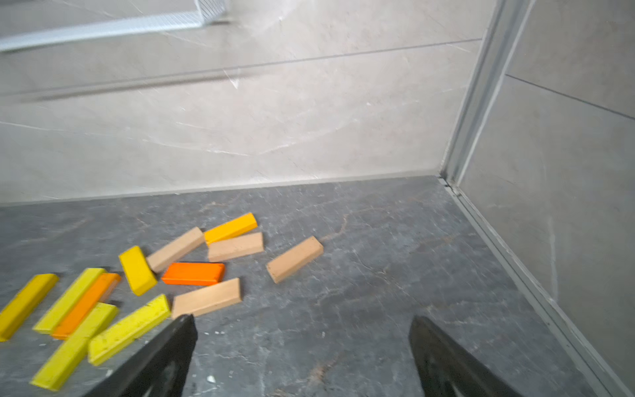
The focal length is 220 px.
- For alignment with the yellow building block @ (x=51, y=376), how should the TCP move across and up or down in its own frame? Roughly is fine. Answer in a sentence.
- The alignment correction needed for the yellow building block @ (x=51, y=376) in the tool frame is 30 centimeters left and 20 centimeters down.
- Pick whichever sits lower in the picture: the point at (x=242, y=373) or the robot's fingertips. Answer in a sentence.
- The point at (x=242, y=373) is lower in the picture.
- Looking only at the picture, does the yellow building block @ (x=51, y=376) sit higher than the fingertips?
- No.
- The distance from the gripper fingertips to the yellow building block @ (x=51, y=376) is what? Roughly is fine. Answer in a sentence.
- Measured from the fingertips, the yellow building block @ (x=51, y=376) is 36 centimeters away.
